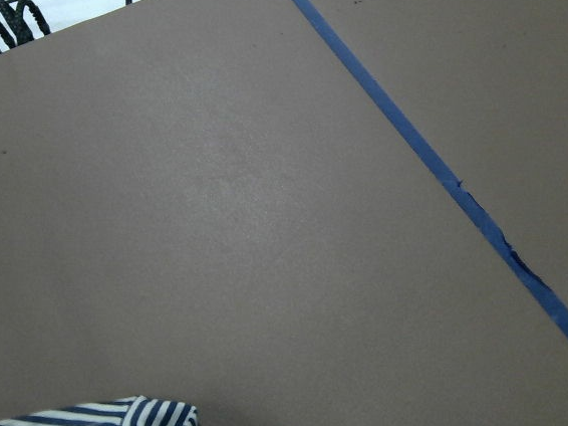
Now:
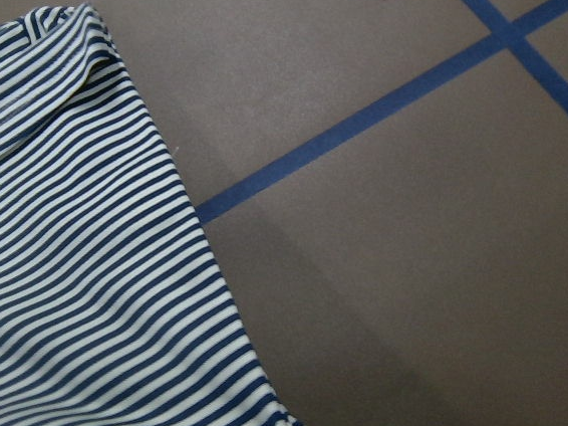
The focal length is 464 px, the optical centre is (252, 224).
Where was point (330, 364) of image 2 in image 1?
out of view
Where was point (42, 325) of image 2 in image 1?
out of view
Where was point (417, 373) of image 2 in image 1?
out of view
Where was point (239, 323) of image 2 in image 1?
out of view
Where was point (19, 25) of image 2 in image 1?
out of view
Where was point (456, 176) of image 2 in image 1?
out of view
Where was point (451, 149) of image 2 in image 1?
out of view
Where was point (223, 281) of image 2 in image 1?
out of view
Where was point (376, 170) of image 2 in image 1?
out of view
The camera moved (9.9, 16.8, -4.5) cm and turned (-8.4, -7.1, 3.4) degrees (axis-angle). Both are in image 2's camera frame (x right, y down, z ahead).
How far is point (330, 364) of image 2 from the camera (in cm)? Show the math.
Match in image 1: out of view, so can't triangulate
Depth by eye: about 19.4 cm
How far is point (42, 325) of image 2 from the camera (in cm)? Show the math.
Match in image 1: out of view, so can't triangulate
Depth by eye: about 21.0 cm
